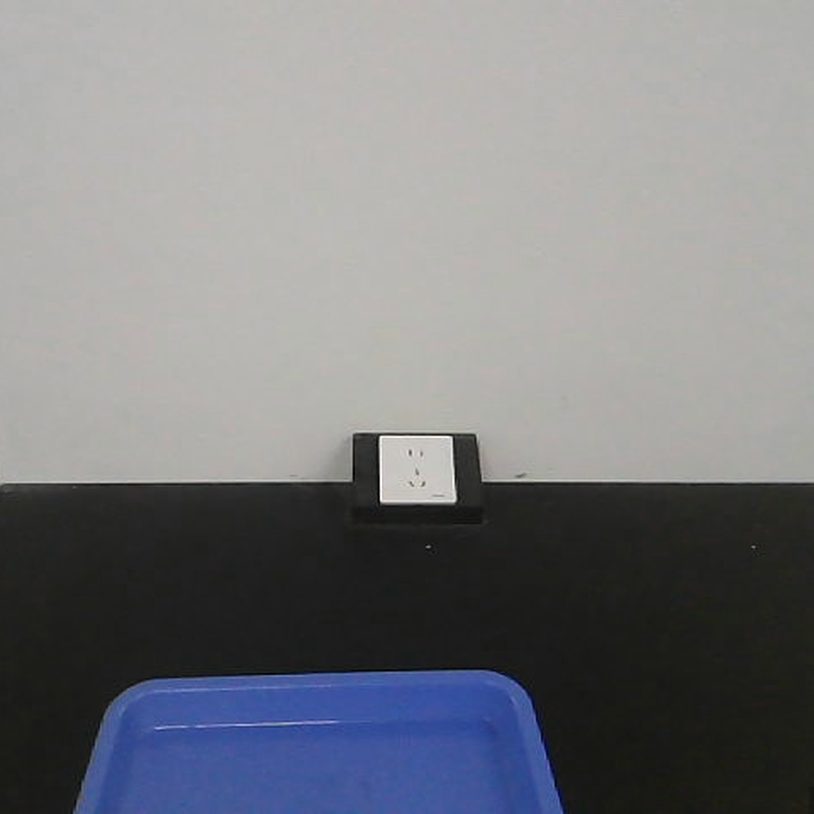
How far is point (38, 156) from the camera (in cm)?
85.0
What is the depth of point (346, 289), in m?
0.912
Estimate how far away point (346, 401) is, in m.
0.971
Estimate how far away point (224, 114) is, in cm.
83.2
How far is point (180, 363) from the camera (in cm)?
94.1
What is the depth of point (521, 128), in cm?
84.4
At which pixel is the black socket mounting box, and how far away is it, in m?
(367, 506), 0.925 m
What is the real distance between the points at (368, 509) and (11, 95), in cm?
55.9
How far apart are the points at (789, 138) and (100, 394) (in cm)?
78.8
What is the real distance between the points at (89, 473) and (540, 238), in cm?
59.4
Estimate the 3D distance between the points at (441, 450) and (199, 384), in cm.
28.8
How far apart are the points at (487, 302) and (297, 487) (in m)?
0.317
